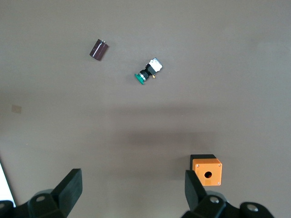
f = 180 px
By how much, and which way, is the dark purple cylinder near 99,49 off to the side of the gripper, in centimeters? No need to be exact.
Just about 12 cm to the left.
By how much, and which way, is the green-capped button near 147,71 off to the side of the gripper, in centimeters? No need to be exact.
Just about 2 cm to the right.
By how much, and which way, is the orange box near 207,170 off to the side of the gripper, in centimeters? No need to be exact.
Just about 19 cm to the right.
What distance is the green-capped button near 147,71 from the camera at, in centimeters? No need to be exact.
Somewhere near 49 cm.
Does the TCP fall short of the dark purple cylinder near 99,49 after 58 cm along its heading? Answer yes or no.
no
